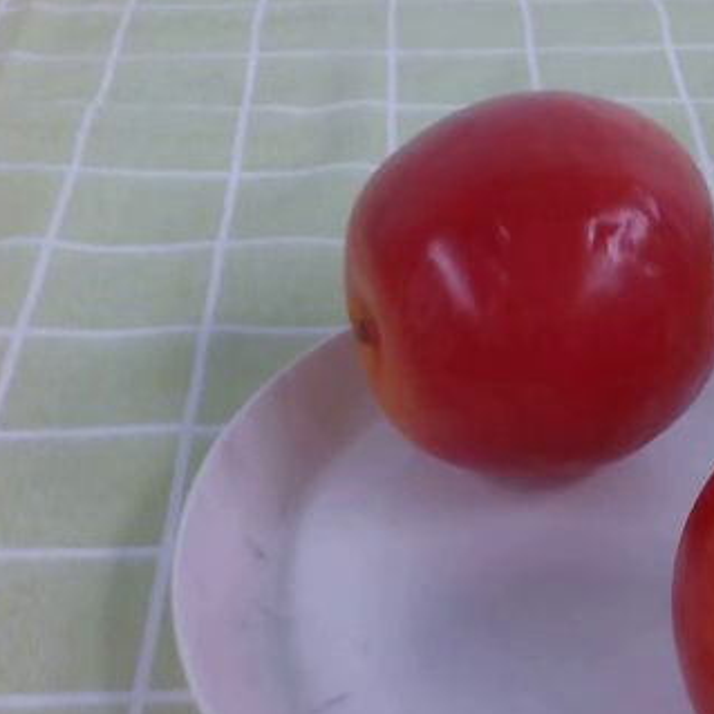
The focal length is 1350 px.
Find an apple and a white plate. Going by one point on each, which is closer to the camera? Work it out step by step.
Apple: at (536, 267), depth ≈ 24.5 cm
White plate: at (426, 647), depth ≈ 27.1 cm
Compare the depths: 24.5 < 27.1
Answer: apple
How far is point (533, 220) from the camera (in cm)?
24.5
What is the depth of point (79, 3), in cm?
50.7
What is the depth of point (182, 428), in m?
0.326
